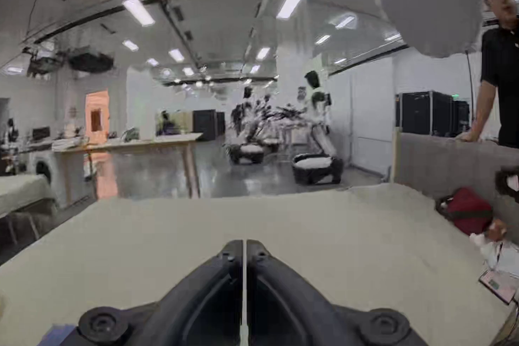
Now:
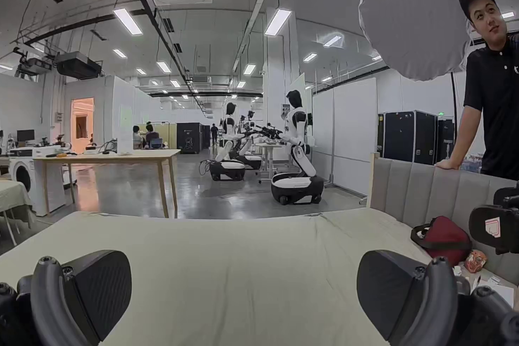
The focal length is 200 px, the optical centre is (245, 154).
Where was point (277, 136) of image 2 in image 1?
[297, 116]
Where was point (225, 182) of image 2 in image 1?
[245, 165]
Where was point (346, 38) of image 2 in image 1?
[359, 19]
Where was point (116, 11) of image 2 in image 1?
[125, 2]
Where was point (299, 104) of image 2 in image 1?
[317, 85]
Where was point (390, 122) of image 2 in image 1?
[406, 103]
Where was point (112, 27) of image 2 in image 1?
[122, 19]
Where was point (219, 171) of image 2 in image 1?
[238, 154]
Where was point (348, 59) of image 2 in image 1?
[361, 41]
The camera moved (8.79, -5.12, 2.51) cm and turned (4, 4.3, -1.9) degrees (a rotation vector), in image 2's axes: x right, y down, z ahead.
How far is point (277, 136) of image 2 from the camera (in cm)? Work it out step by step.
Match in image 1: (297, 116)
Lens distortion: small
With the camera's turn undone = (297, 116) rotated by (-4, -4.3, 1.9) degrees = (282, 132)
Shift in x = 282 − 277 = 5 px, too small to triangulate
Estimated depth ≈ 247.1 cm
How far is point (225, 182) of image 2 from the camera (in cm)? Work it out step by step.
Match in image 1: (245, 165)
Lens distortion: small
With the camera's turn undone = (245, 165) rotated by (-4, -4.3, 1.9) degrees = (229, 179)
Shift in x = 229 − 225 = 4 px, too small to triangulate
Estimated depth ≈ 393.8 cm
